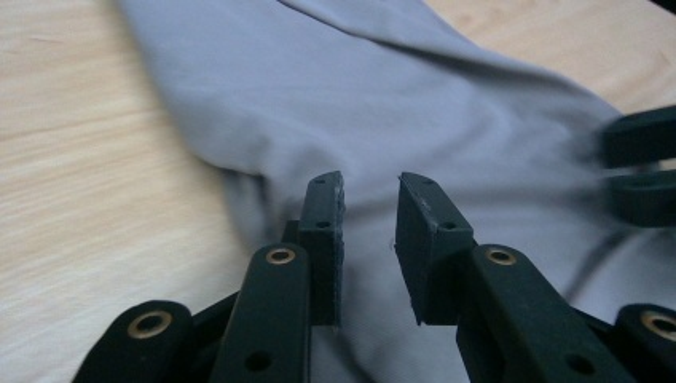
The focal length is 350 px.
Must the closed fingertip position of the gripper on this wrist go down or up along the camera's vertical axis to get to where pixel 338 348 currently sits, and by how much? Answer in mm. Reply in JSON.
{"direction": "down", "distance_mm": 37}

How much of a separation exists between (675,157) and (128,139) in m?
0.234

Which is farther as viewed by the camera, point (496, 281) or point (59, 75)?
point (59, 75)

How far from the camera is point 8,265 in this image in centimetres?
11.5

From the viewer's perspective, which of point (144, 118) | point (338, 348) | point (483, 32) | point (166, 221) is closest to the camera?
point (338, 348)

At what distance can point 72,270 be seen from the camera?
117 millimetres

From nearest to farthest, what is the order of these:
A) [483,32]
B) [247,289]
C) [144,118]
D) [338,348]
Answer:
[247,289] < [338,348] < [144,118] < [483,32]

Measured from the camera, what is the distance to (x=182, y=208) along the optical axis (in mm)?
137

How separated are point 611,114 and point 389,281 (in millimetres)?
184

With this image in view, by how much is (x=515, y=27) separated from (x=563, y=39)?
0.038 m

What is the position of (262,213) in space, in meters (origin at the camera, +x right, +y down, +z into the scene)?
(-0.027, 0.008, 0.124)

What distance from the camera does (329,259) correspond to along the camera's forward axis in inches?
3.05

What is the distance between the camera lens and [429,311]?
75 mm

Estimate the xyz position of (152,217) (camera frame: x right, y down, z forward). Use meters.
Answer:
(-0.071, 0.010, 0.132)

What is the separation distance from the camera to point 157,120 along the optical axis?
160mm

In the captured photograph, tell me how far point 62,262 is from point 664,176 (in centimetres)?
21.7

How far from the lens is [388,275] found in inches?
4.58

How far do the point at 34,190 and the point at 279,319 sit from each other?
0.132 m

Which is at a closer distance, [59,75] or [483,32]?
[59,75]

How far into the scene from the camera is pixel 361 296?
0.109 meters

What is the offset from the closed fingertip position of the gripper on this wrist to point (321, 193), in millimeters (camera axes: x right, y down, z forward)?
(-14, -7, -23)

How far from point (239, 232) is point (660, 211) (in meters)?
0.155

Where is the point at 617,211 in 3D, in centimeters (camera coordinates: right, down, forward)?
(11.0, 0.8, 13.5)

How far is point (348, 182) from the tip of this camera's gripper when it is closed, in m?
0.030

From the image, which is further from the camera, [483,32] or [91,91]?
[483,32]

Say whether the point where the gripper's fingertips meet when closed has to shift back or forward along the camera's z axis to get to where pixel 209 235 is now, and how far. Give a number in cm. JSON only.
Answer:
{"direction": "forward", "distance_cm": 1.9}

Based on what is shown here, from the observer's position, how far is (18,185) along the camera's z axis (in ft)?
0.431
